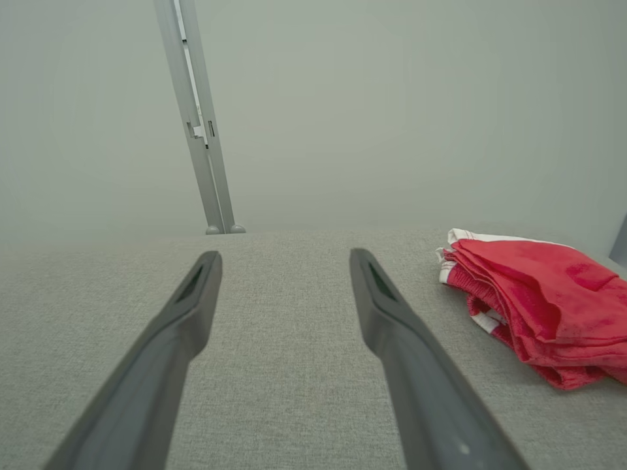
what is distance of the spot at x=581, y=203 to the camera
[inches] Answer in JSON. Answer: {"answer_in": 31}
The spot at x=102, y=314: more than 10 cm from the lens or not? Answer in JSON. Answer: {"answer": true}
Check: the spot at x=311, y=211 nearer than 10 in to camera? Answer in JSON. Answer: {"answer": false}
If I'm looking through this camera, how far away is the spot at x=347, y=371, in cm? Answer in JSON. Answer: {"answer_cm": 26}
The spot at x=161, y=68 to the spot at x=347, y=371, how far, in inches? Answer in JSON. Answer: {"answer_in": 28}
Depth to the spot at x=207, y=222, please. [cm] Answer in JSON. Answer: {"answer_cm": 82}
